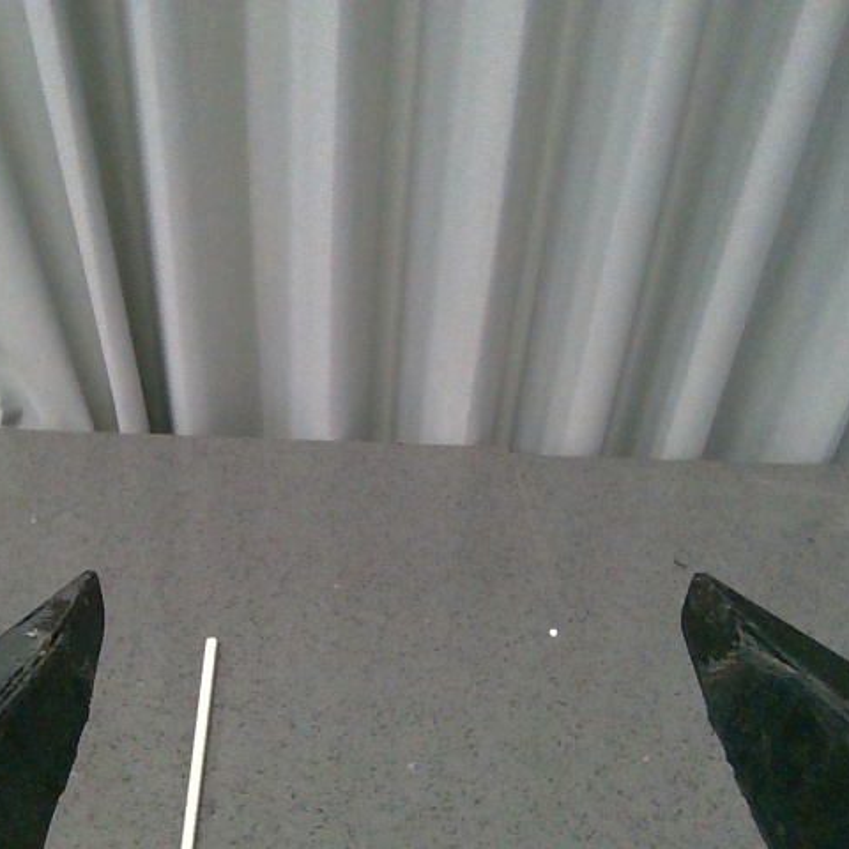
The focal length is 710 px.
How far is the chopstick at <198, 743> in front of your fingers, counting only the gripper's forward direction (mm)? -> 178 millimeters or so.
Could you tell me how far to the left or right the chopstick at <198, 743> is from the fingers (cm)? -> 7.7 centimeters to the left or so.
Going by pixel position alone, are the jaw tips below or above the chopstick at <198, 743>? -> The jaw tips appear above the chopstick at <198, 743> in the 2D image.
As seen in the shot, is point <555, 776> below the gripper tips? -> Yes.
